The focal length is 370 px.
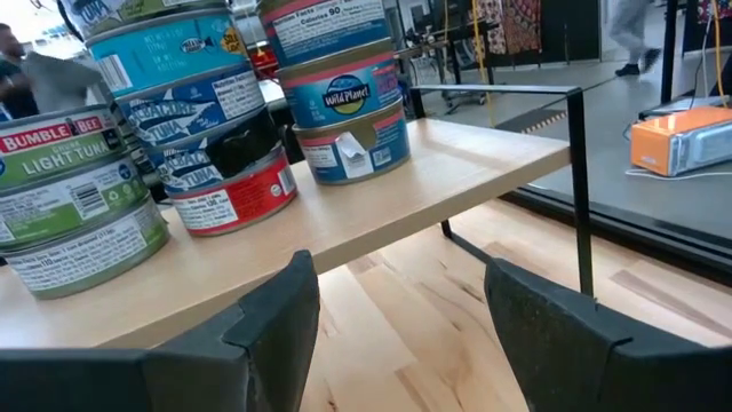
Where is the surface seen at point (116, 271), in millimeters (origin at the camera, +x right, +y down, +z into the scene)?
(-156, 39, 223)

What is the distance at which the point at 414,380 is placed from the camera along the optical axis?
0.961 ft

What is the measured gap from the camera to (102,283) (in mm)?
221

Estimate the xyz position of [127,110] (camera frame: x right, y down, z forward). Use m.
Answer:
(-0.141, -0.057, 0.212)

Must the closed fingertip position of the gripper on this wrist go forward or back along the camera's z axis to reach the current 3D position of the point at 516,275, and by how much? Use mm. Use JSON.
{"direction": "back", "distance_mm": 20}

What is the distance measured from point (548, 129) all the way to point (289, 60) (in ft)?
11.553

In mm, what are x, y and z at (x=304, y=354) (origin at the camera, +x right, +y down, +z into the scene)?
(-16, 35, 88)

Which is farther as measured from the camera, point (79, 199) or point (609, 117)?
point (609, 117)

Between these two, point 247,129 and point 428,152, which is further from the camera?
point 428,152

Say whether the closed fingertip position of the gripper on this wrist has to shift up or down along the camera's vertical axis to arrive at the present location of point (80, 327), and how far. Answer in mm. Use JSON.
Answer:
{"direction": "down", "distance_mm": 41}

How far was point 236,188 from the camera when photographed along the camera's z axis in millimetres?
233

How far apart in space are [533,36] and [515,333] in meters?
6.601

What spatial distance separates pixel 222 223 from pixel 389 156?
0.121m

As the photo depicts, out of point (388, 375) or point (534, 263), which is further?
point (534, 263)

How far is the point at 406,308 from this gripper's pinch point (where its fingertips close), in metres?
0.278

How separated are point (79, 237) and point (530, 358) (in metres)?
0.239

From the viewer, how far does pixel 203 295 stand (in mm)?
177

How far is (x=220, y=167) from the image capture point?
0.226 meters

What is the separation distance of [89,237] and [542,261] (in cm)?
38.4

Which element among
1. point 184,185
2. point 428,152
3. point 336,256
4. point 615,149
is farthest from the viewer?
point 615,149

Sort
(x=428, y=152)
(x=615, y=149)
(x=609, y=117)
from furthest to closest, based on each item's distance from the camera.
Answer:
(x=609, y=117)
(x=615, y=149)
(x=428, y=152)

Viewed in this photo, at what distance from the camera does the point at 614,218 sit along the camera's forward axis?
0.367 m

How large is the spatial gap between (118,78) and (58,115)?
0.121 feet

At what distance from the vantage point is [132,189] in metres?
0.230

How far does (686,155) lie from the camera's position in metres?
2.152

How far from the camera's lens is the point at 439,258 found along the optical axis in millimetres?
436

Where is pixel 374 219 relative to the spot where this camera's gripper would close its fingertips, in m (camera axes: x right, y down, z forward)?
(-0.008, -0.012, 0.095)
